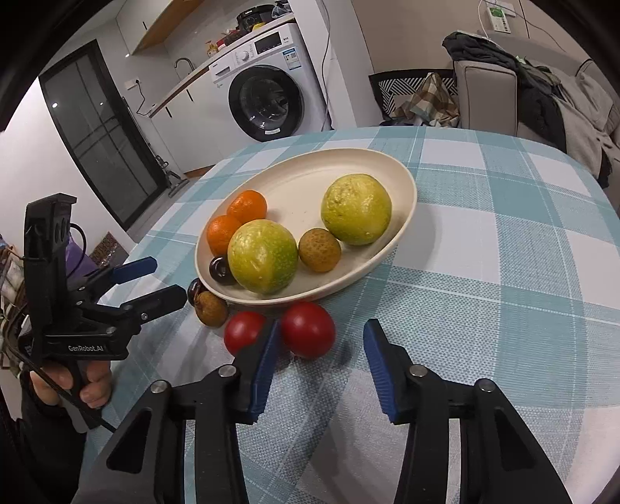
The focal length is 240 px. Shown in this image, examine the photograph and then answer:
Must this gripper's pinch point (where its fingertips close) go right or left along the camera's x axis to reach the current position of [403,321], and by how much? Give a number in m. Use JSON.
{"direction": "right", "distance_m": 0.050}

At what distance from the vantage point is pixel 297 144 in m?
0.405

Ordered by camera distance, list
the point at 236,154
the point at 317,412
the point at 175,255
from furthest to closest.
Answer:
1. the point at 236,154
2. the point at 175,255
3. the point at 317,412

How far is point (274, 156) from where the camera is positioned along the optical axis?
15.81 inches

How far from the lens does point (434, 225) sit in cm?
17.8

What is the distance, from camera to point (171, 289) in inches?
5.90

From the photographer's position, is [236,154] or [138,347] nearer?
[138,347]

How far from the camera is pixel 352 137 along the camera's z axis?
349 mm

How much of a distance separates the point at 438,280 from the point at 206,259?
194mm

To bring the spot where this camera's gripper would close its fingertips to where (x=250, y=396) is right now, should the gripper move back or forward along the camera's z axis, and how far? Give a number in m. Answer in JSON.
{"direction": "back", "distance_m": 0.061}

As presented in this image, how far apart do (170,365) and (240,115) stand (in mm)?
1500

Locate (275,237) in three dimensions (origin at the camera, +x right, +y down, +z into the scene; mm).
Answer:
(-29, -19, 150)

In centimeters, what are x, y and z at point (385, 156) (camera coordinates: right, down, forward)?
(6.5, -11.1, 21.3)

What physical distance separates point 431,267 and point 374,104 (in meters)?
1.571

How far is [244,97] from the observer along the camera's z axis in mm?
1109

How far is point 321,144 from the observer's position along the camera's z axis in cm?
36.2

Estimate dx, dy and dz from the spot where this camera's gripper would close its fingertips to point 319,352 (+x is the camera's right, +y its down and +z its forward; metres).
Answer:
(-0.002, 0.009, -0.006)

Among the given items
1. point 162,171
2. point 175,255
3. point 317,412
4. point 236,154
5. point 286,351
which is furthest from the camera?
point 162,171

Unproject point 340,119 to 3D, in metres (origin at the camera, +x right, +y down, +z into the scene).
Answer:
(0.108, -0.798, 1.104)

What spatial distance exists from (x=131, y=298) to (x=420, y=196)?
37.6 cm

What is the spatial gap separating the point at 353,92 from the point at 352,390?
134.2 cm

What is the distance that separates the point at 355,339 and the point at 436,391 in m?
0.079

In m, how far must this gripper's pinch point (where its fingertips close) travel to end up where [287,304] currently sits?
0.030

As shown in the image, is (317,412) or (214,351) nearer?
(317,412)

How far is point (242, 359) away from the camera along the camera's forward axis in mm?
85

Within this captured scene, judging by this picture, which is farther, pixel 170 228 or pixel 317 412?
pixel 170 228

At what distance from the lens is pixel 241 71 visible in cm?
93.6
